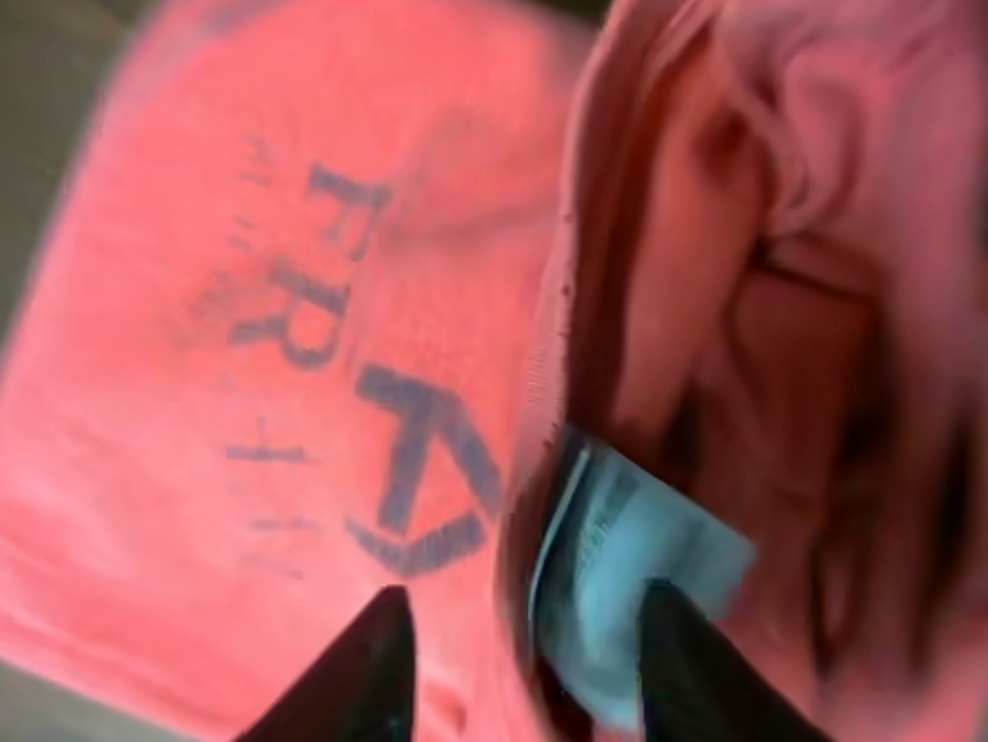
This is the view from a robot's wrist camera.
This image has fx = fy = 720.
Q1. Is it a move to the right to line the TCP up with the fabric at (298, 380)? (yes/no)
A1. No.

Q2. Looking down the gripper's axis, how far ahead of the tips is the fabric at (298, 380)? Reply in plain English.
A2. The along-axis distance from the fingertips to the fabric at (298, 380) works out to 0.052 metres.

